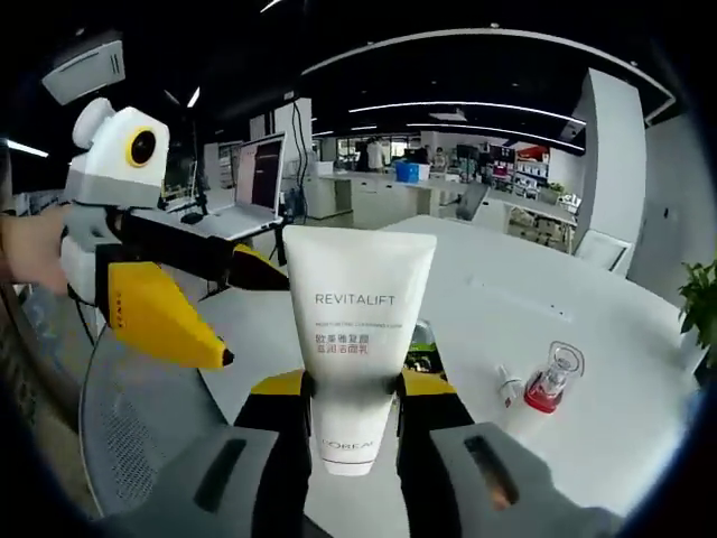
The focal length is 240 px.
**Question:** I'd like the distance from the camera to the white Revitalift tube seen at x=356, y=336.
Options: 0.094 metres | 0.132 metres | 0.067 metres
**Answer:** 0.094 metres

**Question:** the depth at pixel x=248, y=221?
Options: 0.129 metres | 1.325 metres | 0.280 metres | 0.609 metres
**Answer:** 0.609 metres

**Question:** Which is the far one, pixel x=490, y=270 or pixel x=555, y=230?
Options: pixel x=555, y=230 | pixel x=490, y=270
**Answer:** pixel x=555, y=230

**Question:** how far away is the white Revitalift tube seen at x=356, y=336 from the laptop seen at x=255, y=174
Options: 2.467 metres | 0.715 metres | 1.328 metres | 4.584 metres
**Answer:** 0.715 metres

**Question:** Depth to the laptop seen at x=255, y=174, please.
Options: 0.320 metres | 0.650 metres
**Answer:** 0.650 metres

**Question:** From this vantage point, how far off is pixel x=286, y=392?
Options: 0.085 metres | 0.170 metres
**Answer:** 0.085 metres

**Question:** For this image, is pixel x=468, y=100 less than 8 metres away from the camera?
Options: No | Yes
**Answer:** Yes

